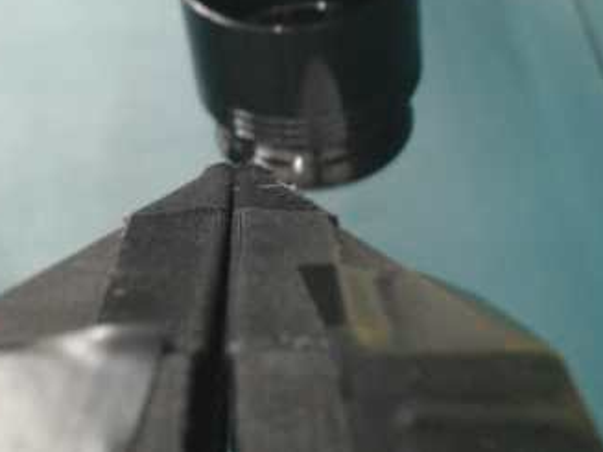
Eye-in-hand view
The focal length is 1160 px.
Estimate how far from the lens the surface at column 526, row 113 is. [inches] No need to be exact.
It's roughly 22 inches from the lens.
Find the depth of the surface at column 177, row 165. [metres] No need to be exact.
That's 0.56 metres.
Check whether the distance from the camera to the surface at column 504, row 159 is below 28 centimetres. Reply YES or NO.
NO
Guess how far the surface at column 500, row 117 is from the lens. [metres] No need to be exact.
It's roughly 0.56 metres from the lens.
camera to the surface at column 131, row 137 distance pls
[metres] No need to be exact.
Depth: 0.58 metres.
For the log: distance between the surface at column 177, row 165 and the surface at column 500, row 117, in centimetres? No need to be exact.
I'd say 16 centimetres.
